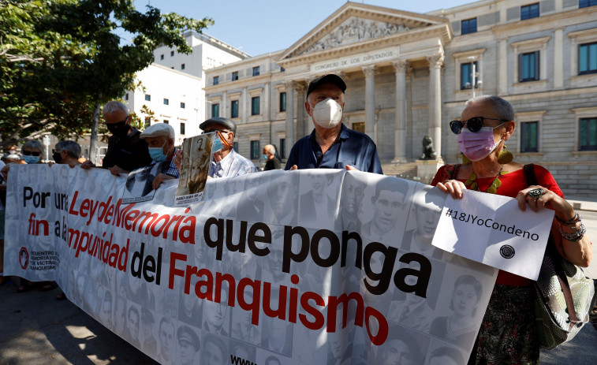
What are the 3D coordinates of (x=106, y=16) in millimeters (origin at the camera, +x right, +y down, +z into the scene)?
(-5323, -4603, 9008)

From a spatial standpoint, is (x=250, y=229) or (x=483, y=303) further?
(x=250, y=229)

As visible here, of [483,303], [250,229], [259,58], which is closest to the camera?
[483,303]

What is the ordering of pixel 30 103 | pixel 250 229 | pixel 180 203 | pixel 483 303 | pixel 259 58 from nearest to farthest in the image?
1. pixel 483 303
2. pixel 250 229
3. pixel 180 203
4. pixel 30 103
5. pixel 259 58

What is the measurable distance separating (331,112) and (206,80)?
4423cm

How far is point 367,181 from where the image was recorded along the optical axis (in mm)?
1691

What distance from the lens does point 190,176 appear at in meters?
2.54

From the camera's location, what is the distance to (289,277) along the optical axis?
1.83m

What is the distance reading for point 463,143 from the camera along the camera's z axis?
1.67 m

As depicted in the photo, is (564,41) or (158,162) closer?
(158,162)

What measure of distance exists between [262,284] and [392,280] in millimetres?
760

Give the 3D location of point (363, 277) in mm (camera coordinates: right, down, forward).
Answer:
(338, 494, 1701)

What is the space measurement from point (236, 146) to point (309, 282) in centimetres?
3894

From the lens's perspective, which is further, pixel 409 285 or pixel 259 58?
pixel 259 58

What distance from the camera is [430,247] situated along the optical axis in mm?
1534

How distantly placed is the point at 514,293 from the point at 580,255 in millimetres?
313

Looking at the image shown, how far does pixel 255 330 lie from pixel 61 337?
2318 millimetres

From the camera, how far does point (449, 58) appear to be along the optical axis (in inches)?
1021

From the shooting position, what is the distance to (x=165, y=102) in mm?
52594

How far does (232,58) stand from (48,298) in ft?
214

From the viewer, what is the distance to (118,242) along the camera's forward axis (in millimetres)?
2893

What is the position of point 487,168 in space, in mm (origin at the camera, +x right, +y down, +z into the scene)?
(971, -73, 1670)

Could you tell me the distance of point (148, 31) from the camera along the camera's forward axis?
9031 mm
